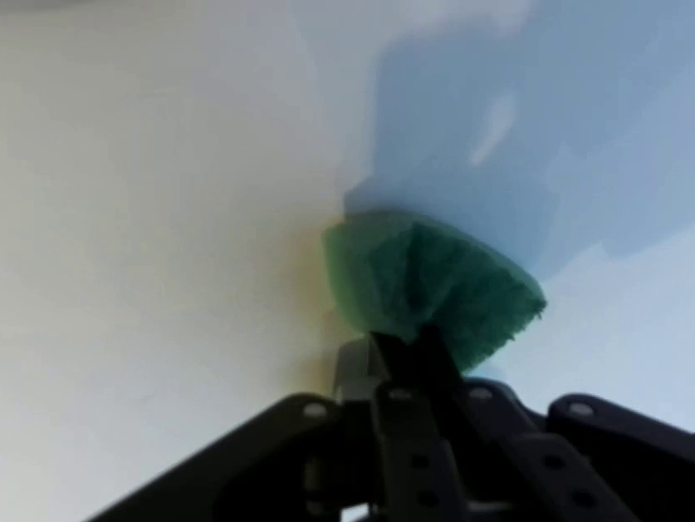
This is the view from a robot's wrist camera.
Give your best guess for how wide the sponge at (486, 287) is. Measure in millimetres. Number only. 32
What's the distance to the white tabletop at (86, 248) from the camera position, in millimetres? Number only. 163
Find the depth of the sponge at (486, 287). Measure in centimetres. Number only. 15.9
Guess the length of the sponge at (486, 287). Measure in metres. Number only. 0.059
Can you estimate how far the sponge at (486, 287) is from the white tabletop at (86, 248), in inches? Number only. 4.2
